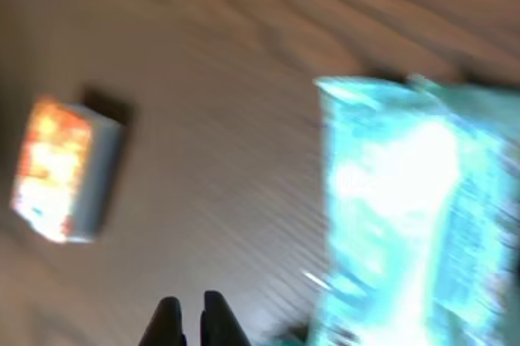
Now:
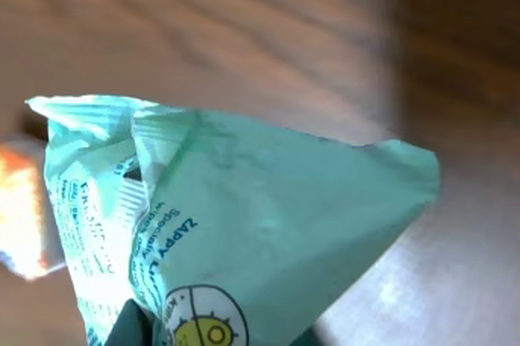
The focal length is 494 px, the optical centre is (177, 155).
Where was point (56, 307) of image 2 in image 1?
[62, 286]
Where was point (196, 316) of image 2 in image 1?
moved
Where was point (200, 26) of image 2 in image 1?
[297, 27]
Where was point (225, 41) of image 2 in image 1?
[318, 44]
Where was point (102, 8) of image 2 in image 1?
out of view
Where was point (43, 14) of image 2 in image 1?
out of view
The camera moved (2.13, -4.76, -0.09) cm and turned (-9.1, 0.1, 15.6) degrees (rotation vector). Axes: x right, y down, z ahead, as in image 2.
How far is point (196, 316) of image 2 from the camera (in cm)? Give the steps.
Match in image 1: it moved, so can't triangulate
Depth ≈ 7.0 cm
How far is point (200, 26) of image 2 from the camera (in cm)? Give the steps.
Match in image 1: (297, 27)
Lens distortion: small
Corrected for the turn = (297, 27) rotated by (9.1, -0.1, -15.6) degrees = (251, -90)
Parallax in y = -90 - 26 = -116 px
Pixels from centre = -90 - 155 = -245 px
Depth = (focal length × move down - pixels from centre × move ahead) / parallax = (494 × (-4.76) - (-245) × (-0.09)) / (-116) = (-2351.44 - 22.05) / (-116) = -2373.49 / (-116) = 20.5 cm
